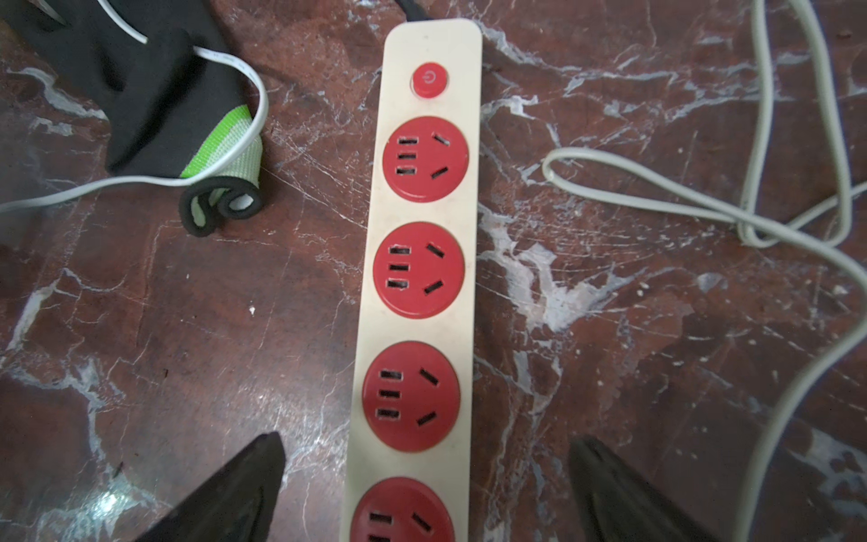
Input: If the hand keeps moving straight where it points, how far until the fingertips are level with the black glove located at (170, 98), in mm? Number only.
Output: 132
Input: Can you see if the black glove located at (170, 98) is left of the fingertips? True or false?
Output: true
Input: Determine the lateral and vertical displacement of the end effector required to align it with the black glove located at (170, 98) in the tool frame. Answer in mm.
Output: left: 145, up: 93
